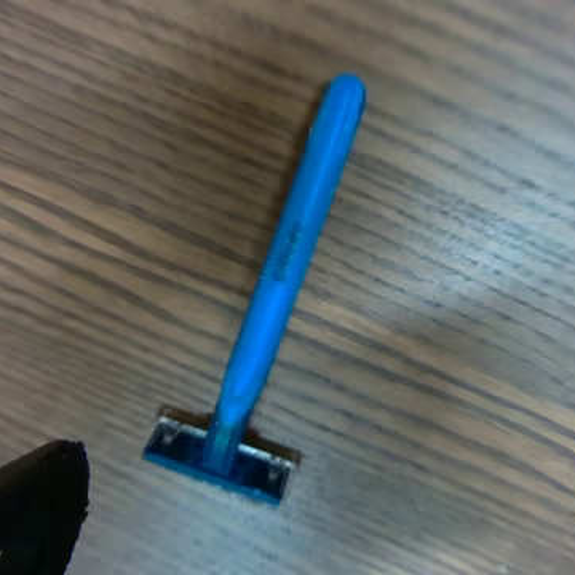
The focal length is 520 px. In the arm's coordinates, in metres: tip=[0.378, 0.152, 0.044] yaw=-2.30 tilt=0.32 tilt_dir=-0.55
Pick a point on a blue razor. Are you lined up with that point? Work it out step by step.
Blue razor: at (205, 446)
Spot straight below the gripper: (340, 382)
Gap right in the picture: about -0.036 m
Gap up in the picture: about -0.014 m
Picture right, in the arm's axes = (cos(yaw), sin(yaw)) = (cos(-2.30), sin(-2.30)) = (-0.666, -0.746)
Picture up, in the arm's axes = (-sin(yaw), cos(yaw)) = (0.746, -0.666)
Move = gap right * picture right + gap up * picture up = -0.036 * (-0.666, -0.746) + (-0.014) * (0.746, -0.666) = (0.014, 0.036) m
Target = tip + move = (0.378, 0.152) + (0.014, 0.036) = (0.392, 0.188) m
Distance to move = sqrt(0.014^2 + 0.036^2) = 0.039 m
Lined up (within 0.02 m)? 0.039 >= 0.02, so no
